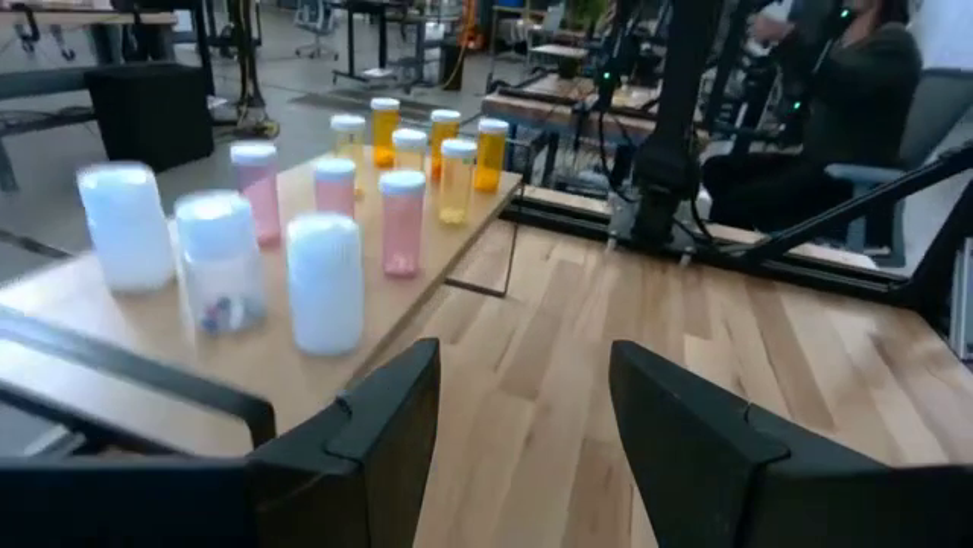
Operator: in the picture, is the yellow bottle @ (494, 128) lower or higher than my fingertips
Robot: higher
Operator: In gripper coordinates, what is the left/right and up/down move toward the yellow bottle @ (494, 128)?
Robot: 7 mm to the left, 31 mm up
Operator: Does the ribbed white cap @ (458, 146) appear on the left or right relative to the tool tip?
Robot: left
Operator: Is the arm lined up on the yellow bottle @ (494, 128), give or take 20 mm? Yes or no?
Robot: no
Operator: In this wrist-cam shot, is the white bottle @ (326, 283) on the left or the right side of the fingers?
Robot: left
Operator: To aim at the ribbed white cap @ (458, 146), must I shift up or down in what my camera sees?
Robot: up
